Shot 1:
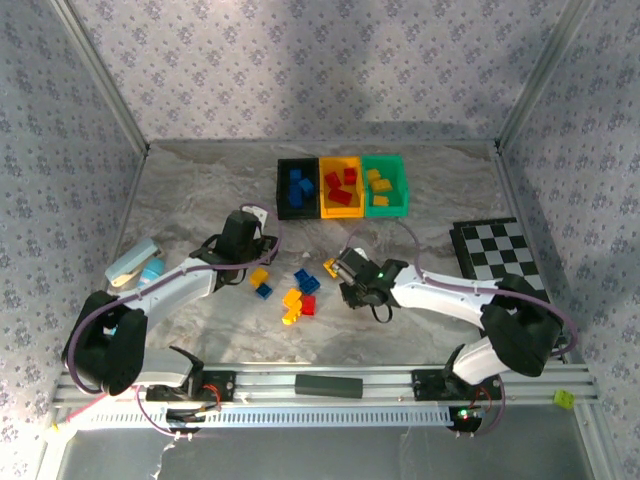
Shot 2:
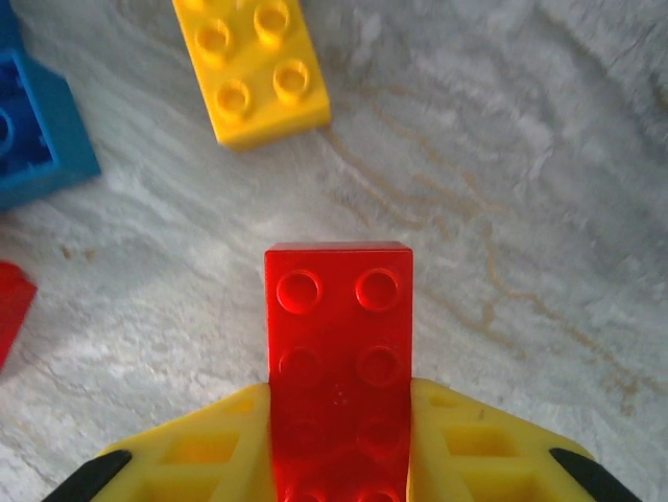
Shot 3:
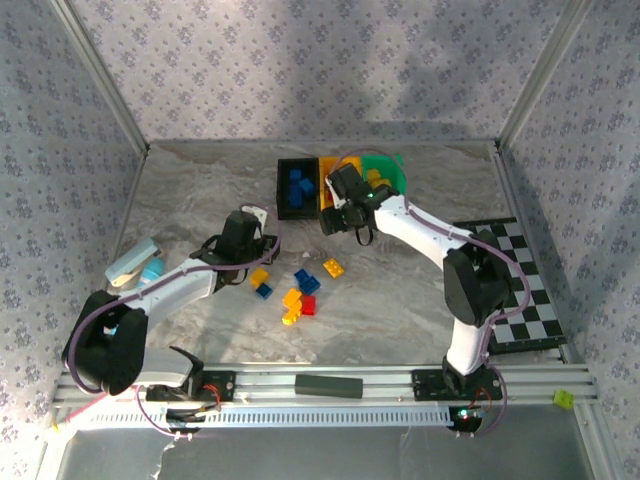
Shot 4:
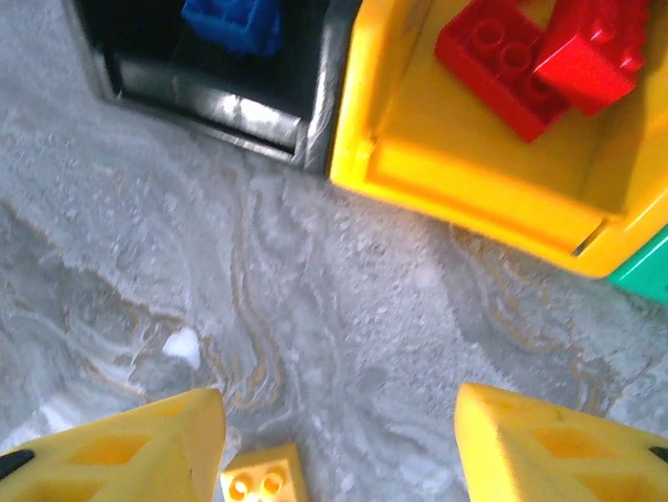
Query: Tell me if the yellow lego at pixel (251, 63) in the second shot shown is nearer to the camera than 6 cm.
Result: Nope
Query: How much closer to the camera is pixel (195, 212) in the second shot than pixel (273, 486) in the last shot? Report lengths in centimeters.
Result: 5.0 cm
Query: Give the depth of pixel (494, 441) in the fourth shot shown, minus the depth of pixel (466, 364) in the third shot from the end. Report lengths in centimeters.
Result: -5.6 cm
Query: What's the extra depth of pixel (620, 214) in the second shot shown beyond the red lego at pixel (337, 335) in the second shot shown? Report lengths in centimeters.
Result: 4.5 cm
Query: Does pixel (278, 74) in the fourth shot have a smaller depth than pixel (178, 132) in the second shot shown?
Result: Nope
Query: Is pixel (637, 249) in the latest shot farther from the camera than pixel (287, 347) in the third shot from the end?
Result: Yep
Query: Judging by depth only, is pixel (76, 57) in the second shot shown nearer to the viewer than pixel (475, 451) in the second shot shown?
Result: Nope
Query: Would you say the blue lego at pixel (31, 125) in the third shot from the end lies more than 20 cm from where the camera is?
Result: Nope
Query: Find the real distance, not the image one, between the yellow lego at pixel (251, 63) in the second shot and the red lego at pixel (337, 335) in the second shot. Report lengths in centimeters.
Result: 7.4 cm
